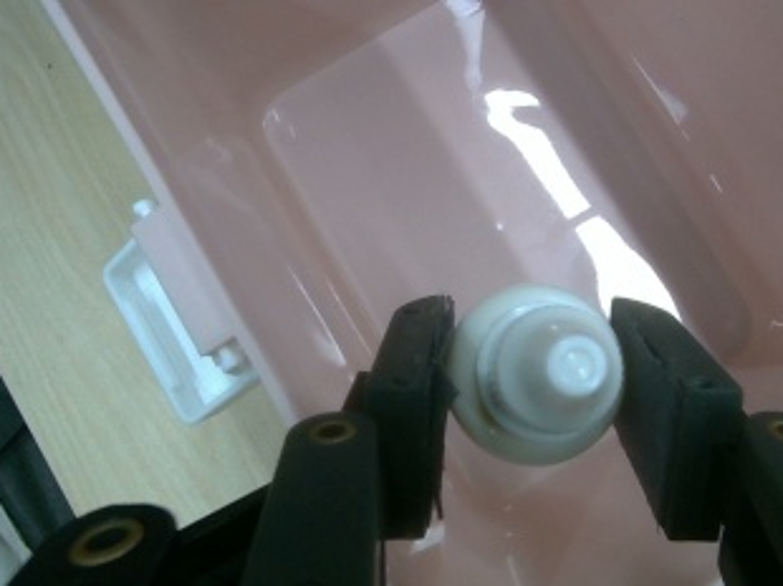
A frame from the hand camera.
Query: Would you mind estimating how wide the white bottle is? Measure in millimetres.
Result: 27 millimeters or so.
